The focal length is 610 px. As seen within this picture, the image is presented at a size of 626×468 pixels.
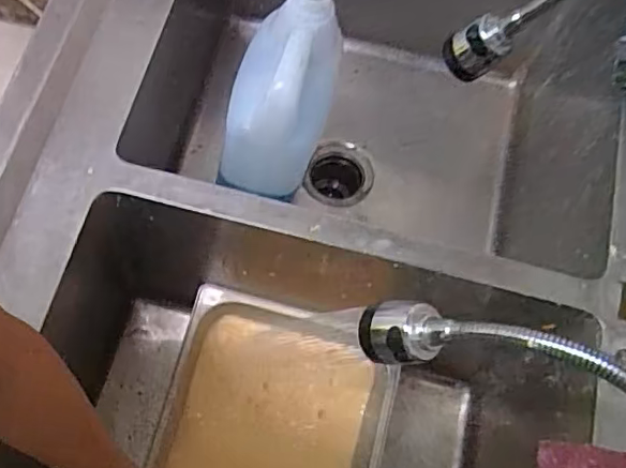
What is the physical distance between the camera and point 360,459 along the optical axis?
0.78 meters

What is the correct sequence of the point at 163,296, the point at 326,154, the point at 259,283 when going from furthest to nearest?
the point at 326,154
the point at 163,296
the point at 259,283

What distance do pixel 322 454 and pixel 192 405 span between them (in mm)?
179

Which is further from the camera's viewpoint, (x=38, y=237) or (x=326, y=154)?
(x=326, y=154)

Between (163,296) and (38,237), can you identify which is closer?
(38,237)

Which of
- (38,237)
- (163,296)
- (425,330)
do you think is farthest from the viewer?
(163,296)

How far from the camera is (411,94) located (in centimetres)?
111.8

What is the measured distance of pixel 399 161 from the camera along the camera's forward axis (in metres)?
1.11

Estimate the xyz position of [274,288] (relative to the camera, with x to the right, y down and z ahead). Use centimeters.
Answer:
(-4.9, 7.0, 75.8)

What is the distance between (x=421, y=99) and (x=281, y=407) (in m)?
0.59

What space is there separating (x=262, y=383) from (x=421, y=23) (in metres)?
0.67

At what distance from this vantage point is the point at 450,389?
34.40 inches

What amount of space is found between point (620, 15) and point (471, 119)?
250 mm

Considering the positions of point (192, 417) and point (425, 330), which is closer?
point (425, 330)

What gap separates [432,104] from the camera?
1.11m

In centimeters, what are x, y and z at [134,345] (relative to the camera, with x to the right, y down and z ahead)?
(-25.7, 16.1, 84.1)

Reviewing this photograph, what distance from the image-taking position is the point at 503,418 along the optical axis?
794mm

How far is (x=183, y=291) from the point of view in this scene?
0.84m

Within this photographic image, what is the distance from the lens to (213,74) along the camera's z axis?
1.20 meters

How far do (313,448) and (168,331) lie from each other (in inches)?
10.36

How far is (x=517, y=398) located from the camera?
773 millimetres

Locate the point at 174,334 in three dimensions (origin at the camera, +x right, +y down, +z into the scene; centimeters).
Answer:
(-20.1, 14.7, 85.6)

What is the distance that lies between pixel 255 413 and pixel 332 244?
28.9 cm
